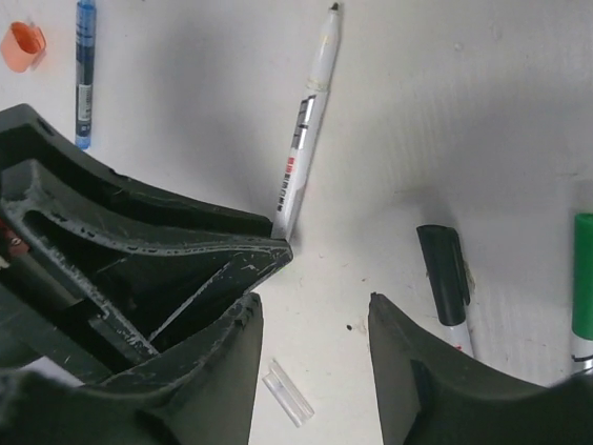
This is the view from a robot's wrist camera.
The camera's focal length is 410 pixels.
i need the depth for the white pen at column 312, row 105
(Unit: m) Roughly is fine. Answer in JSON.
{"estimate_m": 0.18}
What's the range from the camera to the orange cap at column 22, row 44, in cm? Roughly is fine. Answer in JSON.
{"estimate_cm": 30}
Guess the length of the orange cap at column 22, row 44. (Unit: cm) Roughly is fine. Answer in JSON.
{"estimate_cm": 4}
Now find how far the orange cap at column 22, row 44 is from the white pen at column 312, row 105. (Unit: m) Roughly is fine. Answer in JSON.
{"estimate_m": 0.27}
